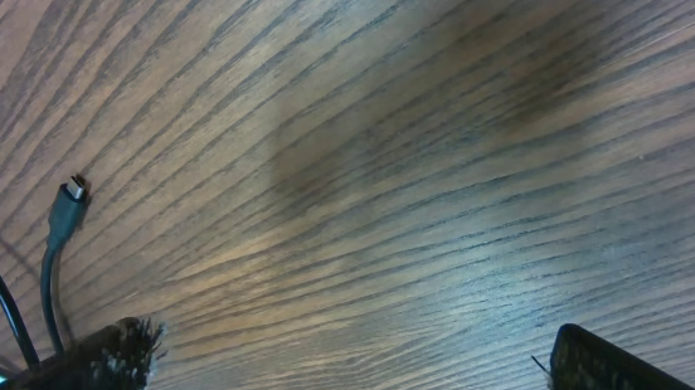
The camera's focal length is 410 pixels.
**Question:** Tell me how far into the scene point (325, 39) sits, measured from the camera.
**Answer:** About 129 mm.

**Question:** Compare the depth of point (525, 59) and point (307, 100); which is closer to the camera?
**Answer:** I'd say point (525, 59).

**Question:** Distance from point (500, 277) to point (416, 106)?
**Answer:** It comes to 72 mm.

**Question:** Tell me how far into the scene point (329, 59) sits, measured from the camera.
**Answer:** 131 mm or so.

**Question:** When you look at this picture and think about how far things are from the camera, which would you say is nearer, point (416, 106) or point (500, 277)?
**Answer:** Point (416, 106) is closest.

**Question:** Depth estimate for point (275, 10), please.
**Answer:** Maybe 128 mm.

